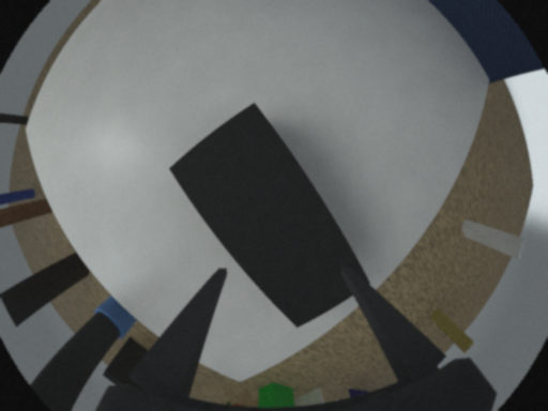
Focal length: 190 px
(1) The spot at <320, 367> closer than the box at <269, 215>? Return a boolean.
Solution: False
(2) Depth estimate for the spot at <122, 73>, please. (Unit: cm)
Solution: 18.5 cm from the camera.
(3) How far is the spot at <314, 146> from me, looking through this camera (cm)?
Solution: I'd say 21.6 cm.
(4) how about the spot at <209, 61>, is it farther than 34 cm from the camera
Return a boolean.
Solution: False
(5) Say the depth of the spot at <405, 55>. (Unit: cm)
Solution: About 19.0 cm from the camera.
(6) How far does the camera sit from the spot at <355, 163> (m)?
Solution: It's 0.220 m away.
